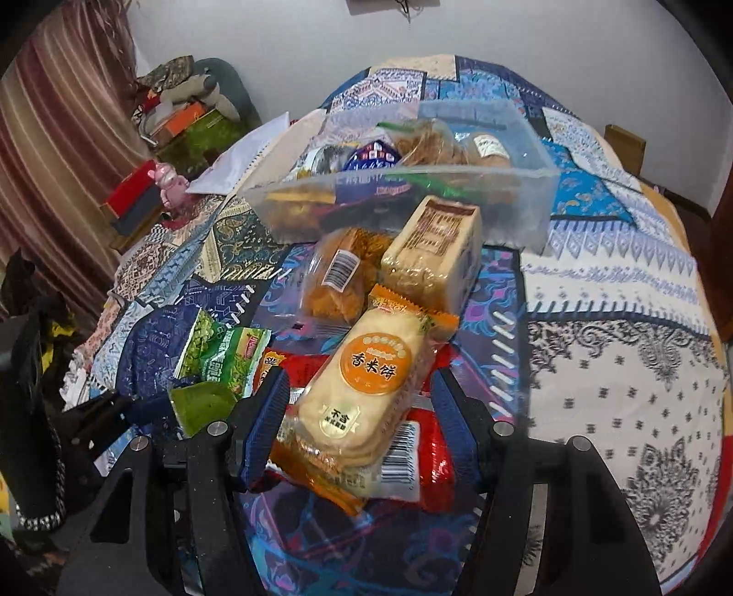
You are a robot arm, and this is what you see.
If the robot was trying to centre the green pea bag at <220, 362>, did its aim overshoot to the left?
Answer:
No
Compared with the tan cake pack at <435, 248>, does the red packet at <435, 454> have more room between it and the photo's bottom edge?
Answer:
No
